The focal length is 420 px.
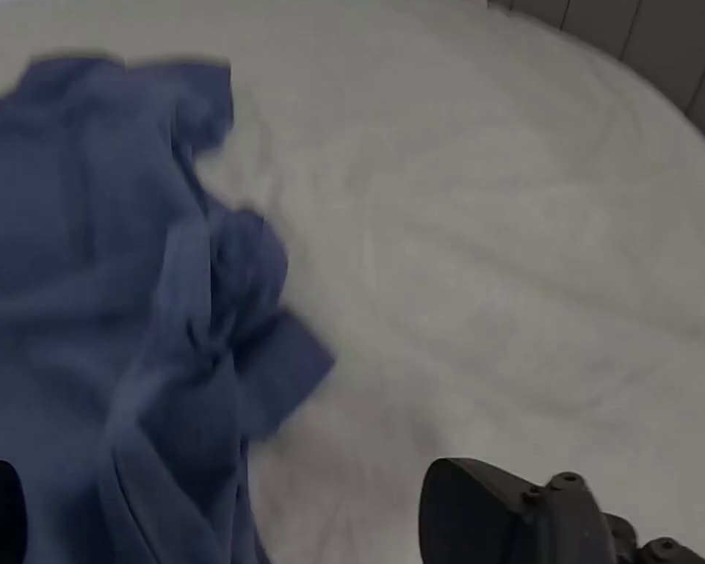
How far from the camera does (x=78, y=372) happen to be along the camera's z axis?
0.455 feet

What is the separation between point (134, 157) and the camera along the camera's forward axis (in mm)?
191

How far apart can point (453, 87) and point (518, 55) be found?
228 mm

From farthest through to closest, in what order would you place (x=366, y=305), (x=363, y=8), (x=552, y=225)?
(x=363, y=8)
(x=552, y=225)
(x=366, y=305)

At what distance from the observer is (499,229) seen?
0.829 ft

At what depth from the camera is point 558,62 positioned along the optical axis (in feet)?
1.74

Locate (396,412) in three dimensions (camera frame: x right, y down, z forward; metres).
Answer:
(0.020, 0.053, 0.168)

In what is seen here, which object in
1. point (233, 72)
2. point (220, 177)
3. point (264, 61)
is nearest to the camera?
point (220, 177)

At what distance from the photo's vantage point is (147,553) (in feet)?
0.32

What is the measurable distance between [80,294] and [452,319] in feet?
0.57

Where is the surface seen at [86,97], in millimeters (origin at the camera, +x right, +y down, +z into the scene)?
(-170, -127, 219)

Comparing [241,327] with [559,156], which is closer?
[241,327]

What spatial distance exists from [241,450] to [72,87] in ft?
0.93

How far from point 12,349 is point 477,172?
11.77 inches

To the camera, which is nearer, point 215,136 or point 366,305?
point 366,305

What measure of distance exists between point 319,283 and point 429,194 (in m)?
0.10

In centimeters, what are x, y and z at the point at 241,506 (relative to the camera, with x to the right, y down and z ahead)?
(-3.4, 7.8, 12.7)

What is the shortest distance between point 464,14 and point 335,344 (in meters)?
0.71

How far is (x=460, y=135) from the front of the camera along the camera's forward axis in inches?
12.45

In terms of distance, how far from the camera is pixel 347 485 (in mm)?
146

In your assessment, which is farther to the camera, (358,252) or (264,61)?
(264,61)

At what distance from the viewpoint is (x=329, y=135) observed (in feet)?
0.92

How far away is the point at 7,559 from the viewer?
5.8 cm
